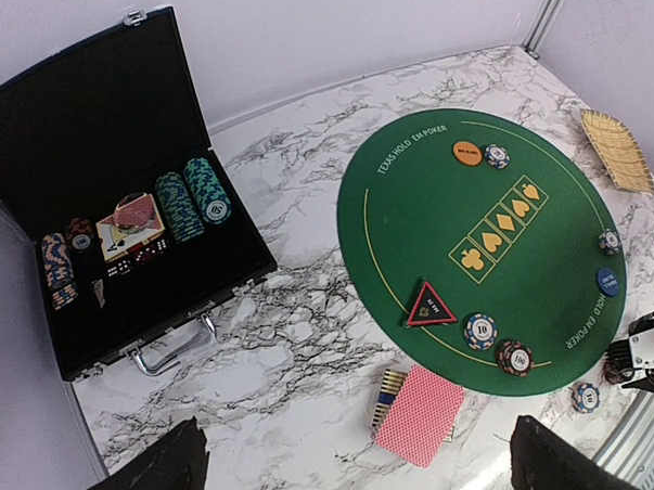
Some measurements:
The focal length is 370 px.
How far does the hand need to go straight ahead to be even with the chip case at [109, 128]?
Options: 32.4 cm | 121.4 cm | 62.7 cm
32.4 cm
If I want the fingers aimed exactly at the chip case, how do I shift them without going forward?
Options: 29.8 cm to the right and 7.7 cm down | 29.8 cm to the right and 7.7 cm up | 29.8 cm to the left and 7.7 cm up | 29.8 cm to the left and 7.7 cm down
29.8 cm to the left and 7.7 cm up
quick check: the triangle marker left or right of the tool tip
Options: right | left
right
How far ahead of your fingertips is the triangle marker, counting only the way the gripper faces?
Options: 61.6 cm | 29.9 cm
29.9 cm
